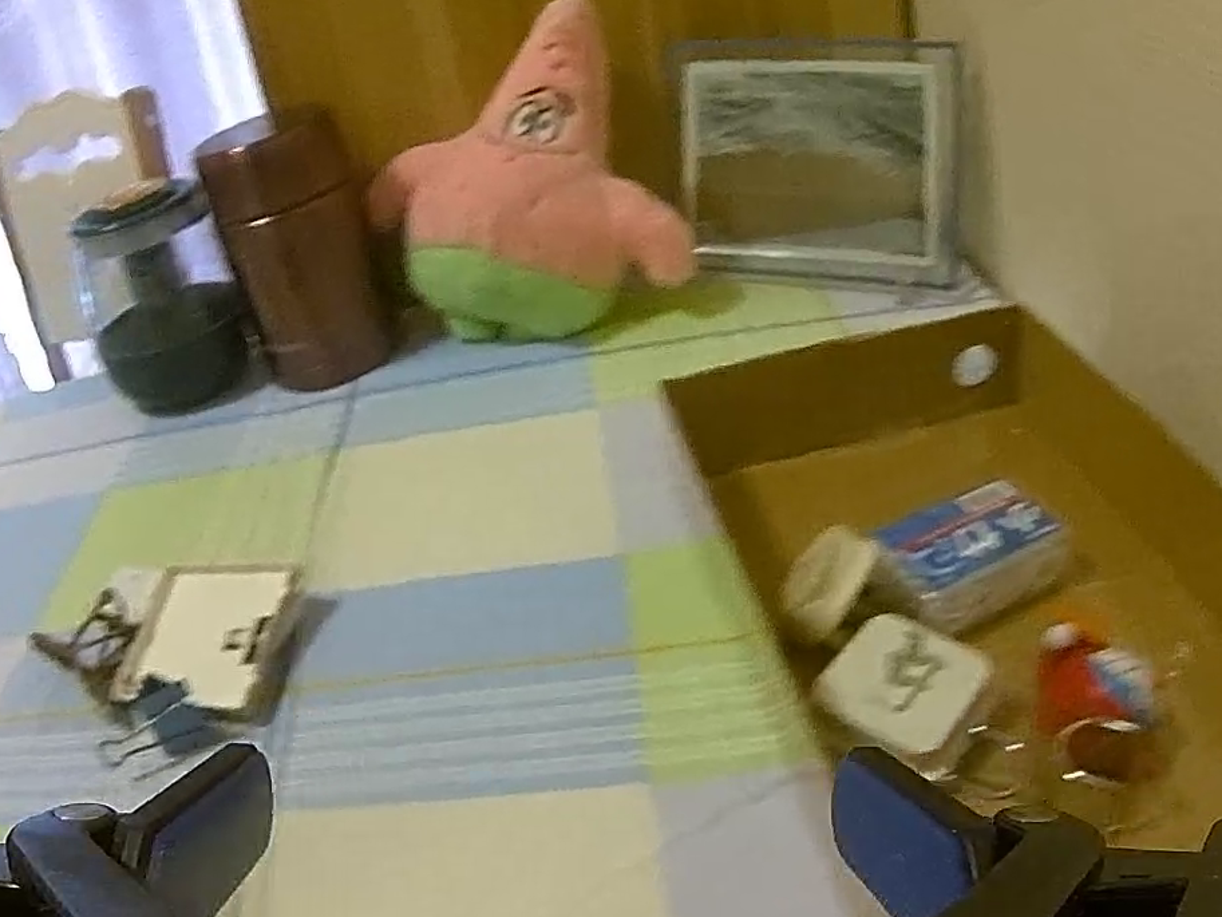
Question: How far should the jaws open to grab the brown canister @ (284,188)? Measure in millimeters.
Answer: ~99 mm

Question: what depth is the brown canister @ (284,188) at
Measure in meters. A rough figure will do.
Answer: ~0.64 m

